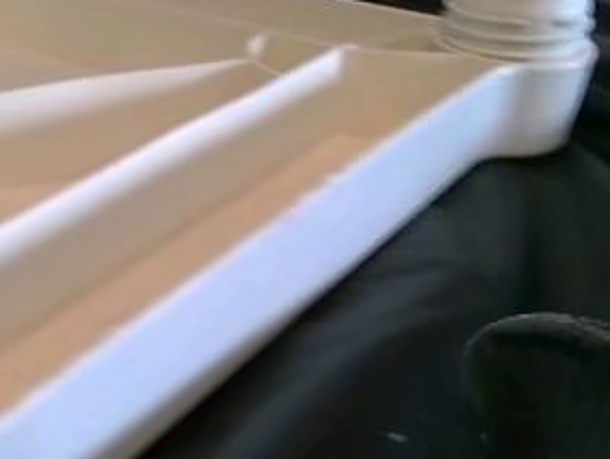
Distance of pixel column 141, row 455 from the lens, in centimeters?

Pixel column 141, row 455 sits about 17.1 centimeters away.

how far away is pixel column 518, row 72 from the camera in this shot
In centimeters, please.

30.2 centimeters, roughly.

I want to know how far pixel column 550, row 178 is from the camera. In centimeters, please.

31.6 centimeters.

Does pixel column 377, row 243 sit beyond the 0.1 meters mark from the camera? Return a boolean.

True

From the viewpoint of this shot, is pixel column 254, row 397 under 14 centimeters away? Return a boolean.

False

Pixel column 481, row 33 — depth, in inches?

Its depth is about 12.0 inches.

